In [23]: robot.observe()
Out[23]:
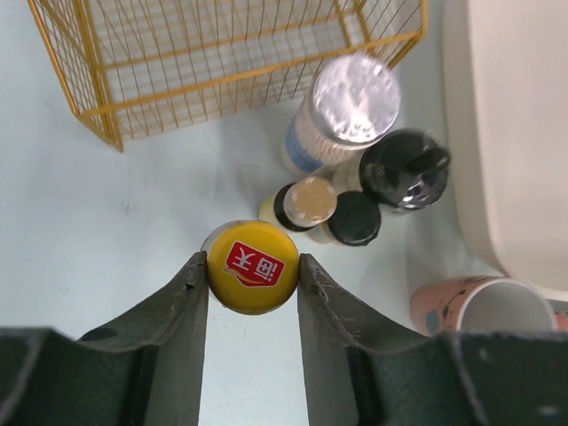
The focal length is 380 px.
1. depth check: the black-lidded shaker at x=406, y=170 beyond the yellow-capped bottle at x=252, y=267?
yes
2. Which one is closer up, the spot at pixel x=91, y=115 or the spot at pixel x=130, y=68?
spot at pixel x=91, y=115
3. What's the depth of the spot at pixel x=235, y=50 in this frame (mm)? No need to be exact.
383
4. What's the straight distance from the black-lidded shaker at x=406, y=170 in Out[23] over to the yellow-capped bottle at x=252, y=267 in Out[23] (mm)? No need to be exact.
188
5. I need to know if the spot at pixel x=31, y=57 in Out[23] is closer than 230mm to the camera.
no
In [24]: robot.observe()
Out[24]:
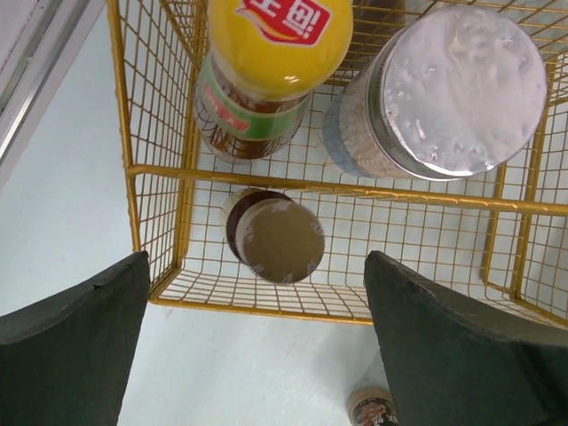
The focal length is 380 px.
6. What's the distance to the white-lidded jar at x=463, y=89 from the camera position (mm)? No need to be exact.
130
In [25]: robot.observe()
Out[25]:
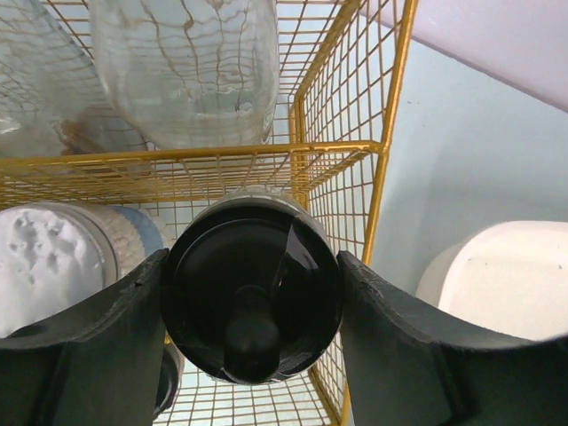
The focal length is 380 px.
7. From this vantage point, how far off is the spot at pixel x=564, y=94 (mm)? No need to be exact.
361
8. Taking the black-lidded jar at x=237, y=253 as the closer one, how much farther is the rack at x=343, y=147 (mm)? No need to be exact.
20
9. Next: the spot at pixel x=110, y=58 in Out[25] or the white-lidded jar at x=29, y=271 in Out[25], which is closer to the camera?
spot at pixel x=110, y=58 in Out[25]
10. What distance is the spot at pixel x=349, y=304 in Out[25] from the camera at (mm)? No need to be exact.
124
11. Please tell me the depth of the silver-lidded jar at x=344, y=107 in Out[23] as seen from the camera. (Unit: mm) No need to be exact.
240
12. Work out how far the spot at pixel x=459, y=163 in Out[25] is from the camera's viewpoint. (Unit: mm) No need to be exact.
359
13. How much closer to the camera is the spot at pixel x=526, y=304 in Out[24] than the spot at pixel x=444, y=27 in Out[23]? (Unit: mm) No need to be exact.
119
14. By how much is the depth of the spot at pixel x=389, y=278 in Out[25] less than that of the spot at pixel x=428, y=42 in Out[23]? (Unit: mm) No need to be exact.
68
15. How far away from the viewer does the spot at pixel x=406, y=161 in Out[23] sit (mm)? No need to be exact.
281
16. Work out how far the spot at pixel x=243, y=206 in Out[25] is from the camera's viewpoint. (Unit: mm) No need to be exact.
122
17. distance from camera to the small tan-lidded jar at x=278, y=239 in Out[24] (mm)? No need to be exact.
125
